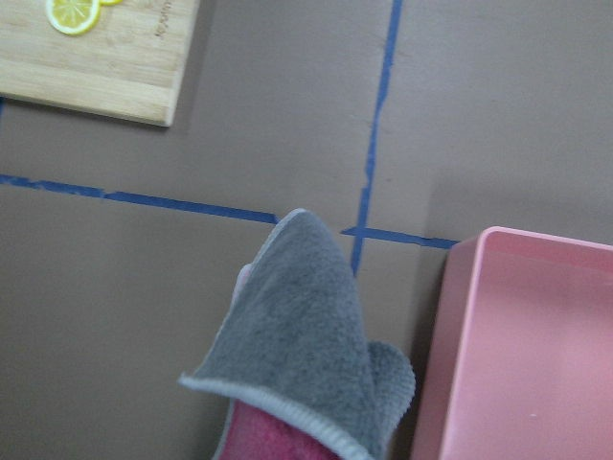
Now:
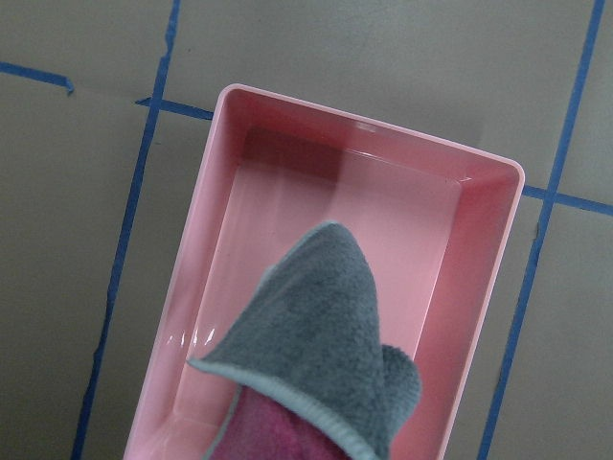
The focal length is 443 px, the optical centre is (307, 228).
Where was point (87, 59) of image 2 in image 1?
[293, 196]
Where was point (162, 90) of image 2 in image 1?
[365, 219]
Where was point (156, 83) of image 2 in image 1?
[359, 213]
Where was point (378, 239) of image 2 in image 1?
[589, 346]
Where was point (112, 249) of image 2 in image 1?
hidden
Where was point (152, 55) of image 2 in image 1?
[354, 187]
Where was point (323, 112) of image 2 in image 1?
[573, 245]
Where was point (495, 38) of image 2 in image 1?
out of view
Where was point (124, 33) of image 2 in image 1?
[326, 168]
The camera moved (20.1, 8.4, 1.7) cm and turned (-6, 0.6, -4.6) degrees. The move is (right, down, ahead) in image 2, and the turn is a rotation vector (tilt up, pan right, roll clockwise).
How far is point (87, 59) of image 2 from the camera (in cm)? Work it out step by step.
Same point in image 1: (293, 196)
Lens distortion: small
Corrected for the turn = (293, 196) rotated by (6, -0.6, 4.6) degrees = (293, 148)
Parallax in x = 293 − 87 = 206 px
Pixels from centre = 293 − 307 = -14 px
Depth = (focal length × move right − pixels from centre × move ahead) / parallax = (443 × 20.1 − (-14) × 1.7) / 206 = (8904.3 − (-23.8)) / 206 = 8928.1 / 206 = 43.3 cm
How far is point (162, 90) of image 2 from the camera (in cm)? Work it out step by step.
Same point in image 1: (365, 219)
Lens distortion: small
Corrected for the turn = (365, 219) rotated by (6, -0.6, 4.6) degrees = (363, 177)
Parallax in x = 363 − 162 = 201 px
Pixels from centre = 363 − 307 = 56 px
Depth = (focal length × move right − pixels from centre × move ahead) / parallax = (443 × 20.1 − 56 × 1.7) / 201 = (8904.3 − 95.2) / 201 = 8809.1 / 201 = 43.8 cm
